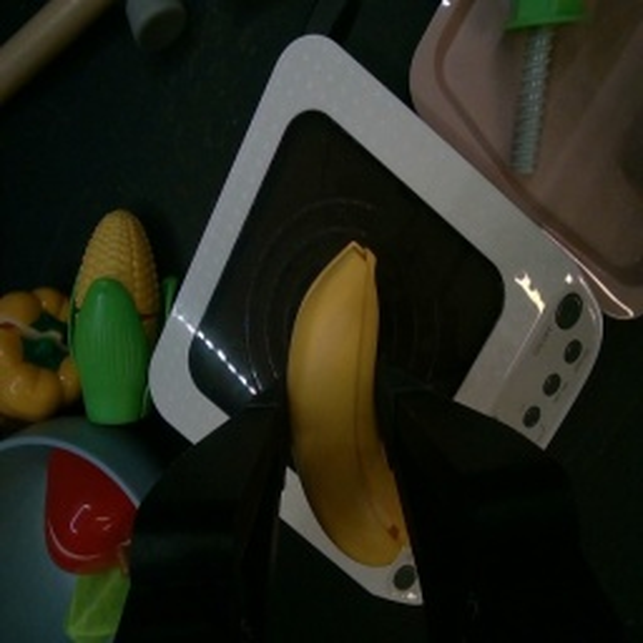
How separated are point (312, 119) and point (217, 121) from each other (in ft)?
0.193

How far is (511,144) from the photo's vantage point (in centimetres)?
19.7

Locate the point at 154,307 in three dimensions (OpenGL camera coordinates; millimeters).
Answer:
(-85, 6, -198)

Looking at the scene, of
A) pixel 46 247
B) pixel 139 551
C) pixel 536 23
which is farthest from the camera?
pixel 46 247

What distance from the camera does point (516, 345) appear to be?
184 mm

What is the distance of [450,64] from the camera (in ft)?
0.636

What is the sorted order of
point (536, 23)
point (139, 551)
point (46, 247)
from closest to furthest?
point (139, 551)
point (536, 23)
point (46, 247)

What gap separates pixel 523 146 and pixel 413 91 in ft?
0.191

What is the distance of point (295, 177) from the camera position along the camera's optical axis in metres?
0.182

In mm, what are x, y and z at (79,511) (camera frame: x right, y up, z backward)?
(-121, -70, -194)

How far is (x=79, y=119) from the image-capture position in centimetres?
21.2

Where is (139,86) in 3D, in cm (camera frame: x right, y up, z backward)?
(-9.7, 9.5, -20.7)

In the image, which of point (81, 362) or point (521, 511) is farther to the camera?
point (81, 362)

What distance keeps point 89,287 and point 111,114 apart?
0.251 feet

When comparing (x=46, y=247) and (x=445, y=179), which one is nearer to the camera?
(x=445, y=179)

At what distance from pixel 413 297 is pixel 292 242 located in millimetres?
60

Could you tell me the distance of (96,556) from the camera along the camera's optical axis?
198 mm

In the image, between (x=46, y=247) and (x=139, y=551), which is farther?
(x=46, y=247)

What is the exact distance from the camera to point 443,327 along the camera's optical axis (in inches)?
7.32

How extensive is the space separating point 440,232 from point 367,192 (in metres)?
0.036

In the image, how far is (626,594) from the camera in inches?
8.98

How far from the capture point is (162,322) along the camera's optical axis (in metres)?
0.203

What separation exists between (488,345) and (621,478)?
11.1cm
